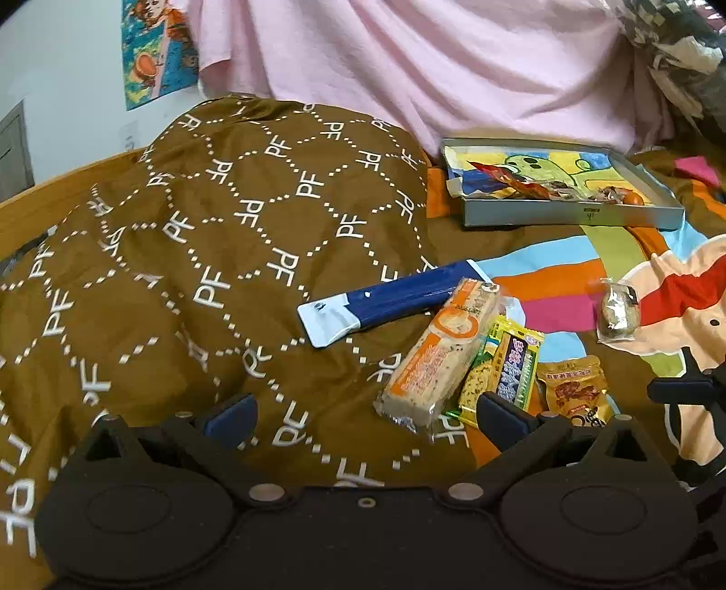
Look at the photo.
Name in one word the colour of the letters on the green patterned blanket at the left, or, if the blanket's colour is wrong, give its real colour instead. Brown
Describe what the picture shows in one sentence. A black two-fingered gripper faces several snack-like packets and a long blue packet lying on a brown patterned blanket and colourful fabric, with a shallow grey tray holding more items and a pink cloth behind.
How far from the camera would you say the brown patterned blanket @ (x=218, y=236) is (centimetres)? A rough figure will do. Digits only. 29
Determine whether the orange cracker bar @ (x=438, y=351) is narrower than 2 cm. Answer yes or no. no
Looking at this photo, is the grey tray @ (x=572, y=217) or the yellow packet @ (x=506, y=363) farther from where the picture was taken? grey tray
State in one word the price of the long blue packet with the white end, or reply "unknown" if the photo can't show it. Unknown
